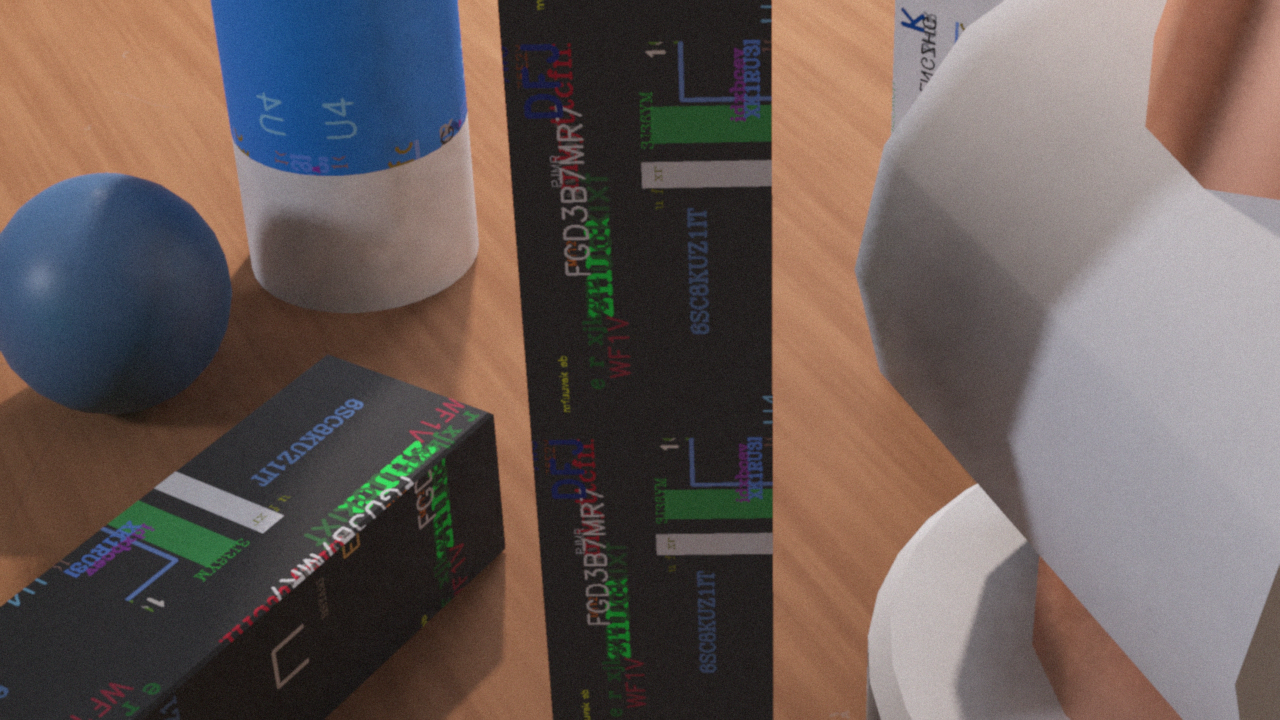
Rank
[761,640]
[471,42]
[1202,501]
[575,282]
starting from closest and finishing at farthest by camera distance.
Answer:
[1202,501] → [575,282] → [761,640] → [471,42]

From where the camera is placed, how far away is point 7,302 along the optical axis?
0.514m

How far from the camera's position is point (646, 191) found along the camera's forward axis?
331 mm

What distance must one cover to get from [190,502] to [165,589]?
0.088ft

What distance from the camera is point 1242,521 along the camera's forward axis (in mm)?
311

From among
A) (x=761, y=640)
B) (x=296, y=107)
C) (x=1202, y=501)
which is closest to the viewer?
(x=1202, y=501)

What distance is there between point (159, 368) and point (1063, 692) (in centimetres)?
22.8

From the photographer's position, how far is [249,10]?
535 millimetres

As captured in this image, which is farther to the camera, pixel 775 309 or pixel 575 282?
pixel 775 309

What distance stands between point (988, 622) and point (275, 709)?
0.137 m

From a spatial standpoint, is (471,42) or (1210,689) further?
(471,42)

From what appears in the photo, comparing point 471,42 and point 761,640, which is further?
point 471,42

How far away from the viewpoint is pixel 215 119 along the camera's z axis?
666mm

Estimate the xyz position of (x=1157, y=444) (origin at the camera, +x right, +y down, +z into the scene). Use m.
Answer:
(0.075, 0.012, 0.327)

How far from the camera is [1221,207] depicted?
13.09 inches

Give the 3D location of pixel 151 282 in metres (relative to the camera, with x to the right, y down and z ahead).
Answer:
(-0.110, -0.017, 0.512)

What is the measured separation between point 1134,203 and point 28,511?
0.915 ft

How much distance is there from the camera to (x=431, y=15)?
546 mm

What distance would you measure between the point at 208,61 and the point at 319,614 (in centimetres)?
30.1

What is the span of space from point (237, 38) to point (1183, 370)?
28.9 cm

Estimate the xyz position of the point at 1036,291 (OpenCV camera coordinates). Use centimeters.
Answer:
(6.2, -1.1, 35.4)

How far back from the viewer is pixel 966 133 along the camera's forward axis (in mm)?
379

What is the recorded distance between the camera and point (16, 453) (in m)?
0.532
